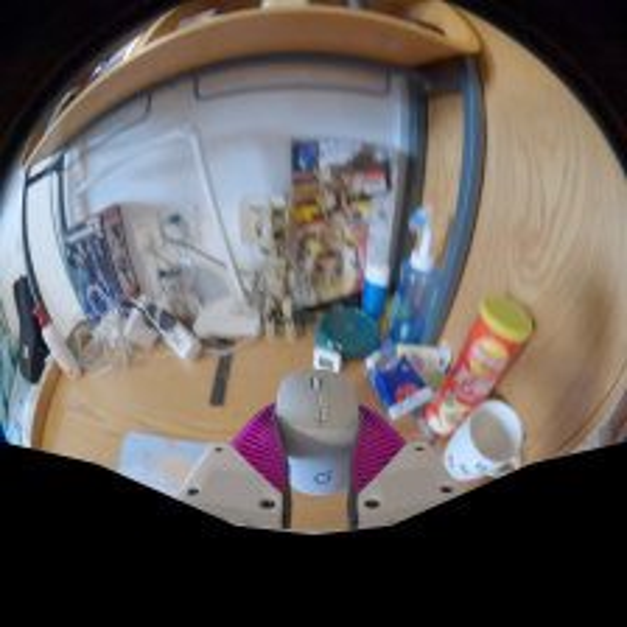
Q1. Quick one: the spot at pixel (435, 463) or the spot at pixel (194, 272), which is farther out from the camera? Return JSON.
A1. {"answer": "spot at pixel (194, 272)"}

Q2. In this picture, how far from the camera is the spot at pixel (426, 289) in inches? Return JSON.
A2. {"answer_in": 14.8}

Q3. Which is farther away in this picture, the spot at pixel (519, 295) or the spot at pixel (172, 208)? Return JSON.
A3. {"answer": "spot at pixel (172, 208)"}

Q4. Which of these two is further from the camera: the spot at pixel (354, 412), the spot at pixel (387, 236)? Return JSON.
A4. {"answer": "spot at pixel (387, 236)"}

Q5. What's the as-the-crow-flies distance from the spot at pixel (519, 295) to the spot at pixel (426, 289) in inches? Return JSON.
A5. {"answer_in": 6.6}

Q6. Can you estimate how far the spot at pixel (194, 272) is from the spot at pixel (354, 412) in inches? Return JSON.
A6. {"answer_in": 18.4}

